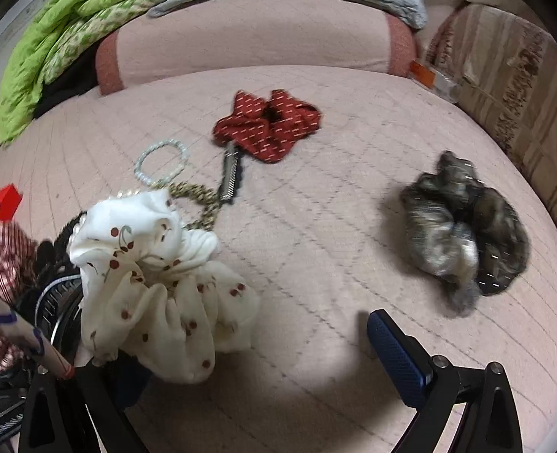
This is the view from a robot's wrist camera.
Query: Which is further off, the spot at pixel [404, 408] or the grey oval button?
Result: Not in the image
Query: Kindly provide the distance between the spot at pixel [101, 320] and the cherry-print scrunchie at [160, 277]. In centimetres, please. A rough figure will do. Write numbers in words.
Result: Four centimetres
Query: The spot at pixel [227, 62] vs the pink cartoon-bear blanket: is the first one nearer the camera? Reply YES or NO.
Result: No pink cartoon-bear blanket in view
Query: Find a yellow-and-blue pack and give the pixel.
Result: Not in the image
